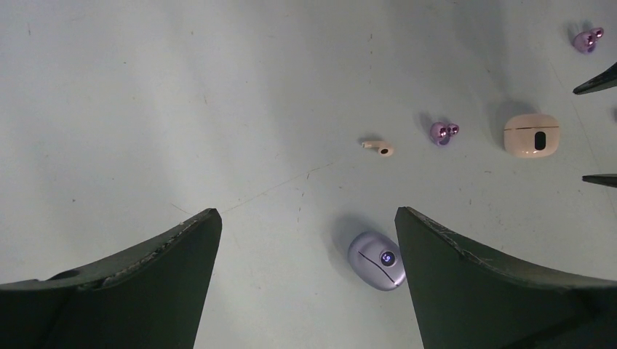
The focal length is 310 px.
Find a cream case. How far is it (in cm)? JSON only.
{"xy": [531, 135], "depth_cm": 31.3}
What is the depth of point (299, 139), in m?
0.319
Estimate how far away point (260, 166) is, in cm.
31.7
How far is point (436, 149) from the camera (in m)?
0.330
